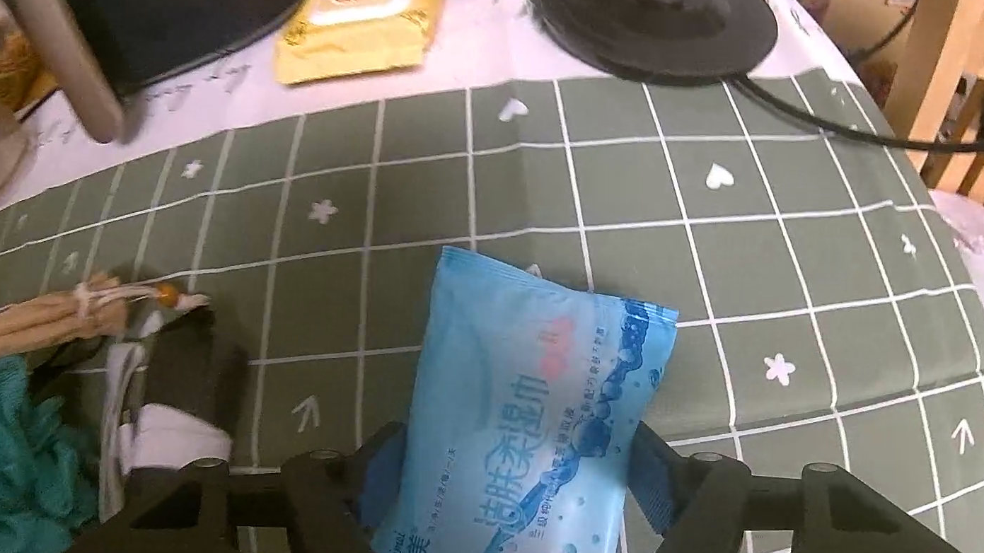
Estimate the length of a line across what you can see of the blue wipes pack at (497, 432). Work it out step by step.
Real span ≈ 5.3 cm
Endpoints: (411, 410), (627, 467)
Apparent span = √((627 - 411)² + (467 - 410)²) = 223 px
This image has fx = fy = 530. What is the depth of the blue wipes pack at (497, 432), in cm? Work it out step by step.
Distance = focal length × real span / apparent span = 530 × 5.3 / 223 = 12.6 cm
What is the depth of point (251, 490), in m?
0.079
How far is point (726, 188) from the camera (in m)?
0.235
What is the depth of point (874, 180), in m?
0.233
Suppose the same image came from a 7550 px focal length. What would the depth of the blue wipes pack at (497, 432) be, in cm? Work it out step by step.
Distance = focal length × real span / apparent span = 7550 × 5.3 / 223 = 179.4 cm
